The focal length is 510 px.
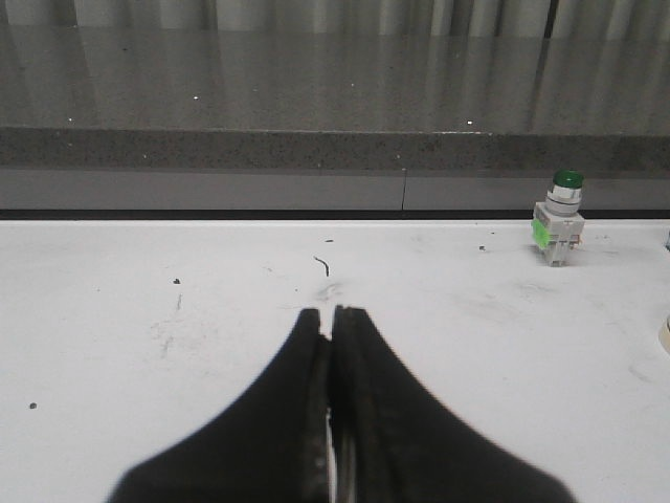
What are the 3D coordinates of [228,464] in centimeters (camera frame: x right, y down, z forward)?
(-1.2, 2.7, 6.0)

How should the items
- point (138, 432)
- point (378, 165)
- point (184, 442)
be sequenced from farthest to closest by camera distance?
point (378, 165), point (138, 432), point (184, 442)

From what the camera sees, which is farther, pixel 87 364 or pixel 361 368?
pixel 87 364

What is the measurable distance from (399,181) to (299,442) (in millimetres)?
469

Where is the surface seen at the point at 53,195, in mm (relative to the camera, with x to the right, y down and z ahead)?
(-282, -33, 517)

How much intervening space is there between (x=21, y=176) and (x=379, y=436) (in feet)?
1.772

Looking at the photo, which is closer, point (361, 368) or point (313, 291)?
point (361, 368)

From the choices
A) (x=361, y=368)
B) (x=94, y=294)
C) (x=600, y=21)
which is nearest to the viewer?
(x=361, y=368)

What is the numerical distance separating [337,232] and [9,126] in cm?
32.2

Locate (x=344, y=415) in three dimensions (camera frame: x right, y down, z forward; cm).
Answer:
(0.2, 3.3, 9.1)

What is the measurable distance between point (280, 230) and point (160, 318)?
16.2 centimetres

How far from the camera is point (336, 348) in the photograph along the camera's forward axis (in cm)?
10.8

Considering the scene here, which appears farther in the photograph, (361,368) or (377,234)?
(377,234)

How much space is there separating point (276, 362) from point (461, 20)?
1.128 metres

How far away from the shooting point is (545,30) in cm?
108.8

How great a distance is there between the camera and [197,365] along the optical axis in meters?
0.347

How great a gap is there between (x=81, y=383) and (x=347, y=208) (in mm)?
299

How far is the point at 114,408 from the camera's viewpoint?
0.313 metres

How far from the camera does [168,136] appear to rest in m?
0.488

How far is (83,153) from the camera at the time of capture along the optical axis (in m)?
0.493

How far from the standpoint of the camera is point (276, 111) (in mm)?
549

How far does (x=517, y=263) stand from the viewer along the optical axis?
470mm

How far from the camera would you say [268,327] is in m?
0.383
